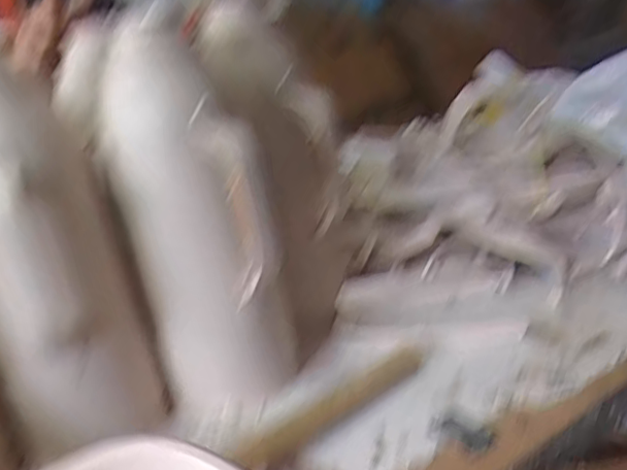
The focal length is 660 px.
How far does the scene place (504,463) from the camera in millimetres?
513

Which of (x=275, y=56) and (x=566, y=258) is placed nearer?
(x=275, y=56)

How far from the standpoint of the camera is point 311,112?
0.682 m

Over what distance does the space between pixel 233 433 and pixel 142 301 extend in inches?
5.81

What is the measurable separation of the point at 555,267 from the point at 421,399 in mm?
285

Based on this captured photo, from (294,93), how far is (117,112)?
7.37 inches

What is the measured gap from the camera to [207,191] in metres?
0.544

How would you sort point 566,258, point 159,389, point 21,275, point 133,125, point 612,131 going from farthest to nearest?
point 612,131 → point 566,258 → point 159,389 → point 133,125 → point 21,275

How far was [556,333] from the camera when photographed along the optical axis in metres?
0.655

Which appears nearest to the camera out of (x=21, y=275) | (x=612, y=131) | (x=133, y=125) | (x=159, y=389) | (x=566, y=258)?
(x=21, y=275)

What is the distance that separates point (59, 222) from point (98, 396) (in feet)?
0.521

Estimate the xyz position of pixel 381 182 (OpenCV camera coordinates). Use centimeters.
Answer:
(8.9, -6.8, 86.2)

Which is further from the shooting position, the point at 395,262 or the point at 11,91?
the point at 395,262

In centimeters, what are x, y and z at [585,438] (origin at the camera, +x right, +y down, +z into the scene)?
(23.0, 17.2, 54.5)

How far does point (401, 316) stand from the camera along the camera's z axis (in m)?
0.744

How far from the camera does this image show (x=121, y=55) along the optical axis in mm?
569

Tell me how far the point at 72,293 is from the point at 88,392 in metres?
0.096

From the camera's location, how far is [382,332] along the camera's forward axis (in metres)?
0.706

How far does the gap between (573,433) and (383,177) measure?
0.426m

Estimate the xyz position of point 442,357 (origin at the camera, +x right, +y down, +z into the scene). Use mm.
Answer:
(129, 122, 652)

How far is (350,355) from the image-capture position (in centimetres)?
67.9

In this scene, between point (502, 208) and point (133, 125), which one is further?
point (502, 208)

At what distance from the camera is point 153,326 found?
61.5 cm
